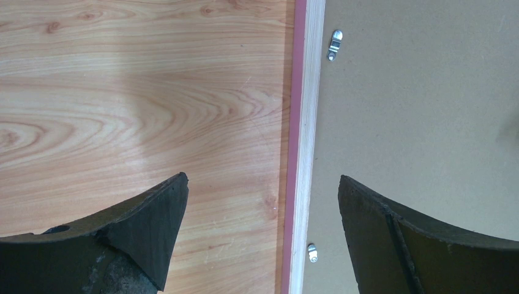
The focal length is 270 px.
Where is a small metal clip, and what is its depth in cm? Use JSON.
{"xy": [338, 33], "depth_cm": 21.5}
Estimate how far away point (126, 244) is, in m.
0.082
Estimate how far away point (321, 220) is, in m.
0.265
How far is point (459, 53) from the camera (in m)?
0.262
